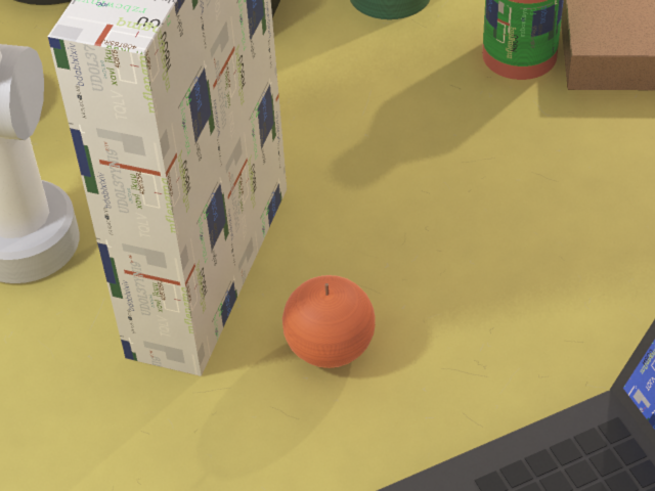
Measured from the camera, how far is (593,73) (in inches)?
46.05

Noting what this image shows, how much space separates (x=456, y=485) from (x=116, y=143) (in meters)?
0.313

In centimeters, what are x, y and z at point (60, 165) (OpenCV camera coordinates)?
(-21.7, -6.5, 114.8)

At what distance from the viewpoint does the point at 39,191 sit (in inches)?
40.91

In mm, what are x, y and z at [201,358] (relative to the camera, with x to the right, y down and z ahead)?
(-89, 80, 992)

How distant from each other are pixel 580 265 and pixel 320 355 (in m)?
0.223

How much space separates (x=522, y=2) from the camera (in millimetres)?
1135

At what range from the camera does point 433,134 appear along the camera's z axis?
115.6cm

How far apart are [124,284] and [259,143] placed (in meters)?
0.153

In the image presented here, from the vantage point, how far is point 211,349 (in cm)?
101.1

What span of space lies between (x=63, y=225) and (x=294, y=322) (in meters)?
0.207

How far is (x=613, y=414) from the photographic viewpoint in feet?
3.123

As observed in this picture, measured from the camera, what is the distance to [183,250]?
2.979 feet

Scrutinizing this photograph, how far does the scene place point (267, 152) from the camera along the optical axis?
3.434ft

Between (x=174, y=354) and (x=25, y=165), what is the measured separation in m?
0.173

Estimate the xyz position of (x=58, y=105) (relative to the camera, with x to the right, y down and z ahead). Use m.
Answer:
(-0.227, -0.118, 1.196)

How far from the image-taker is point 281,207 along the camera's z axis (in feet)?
3.636
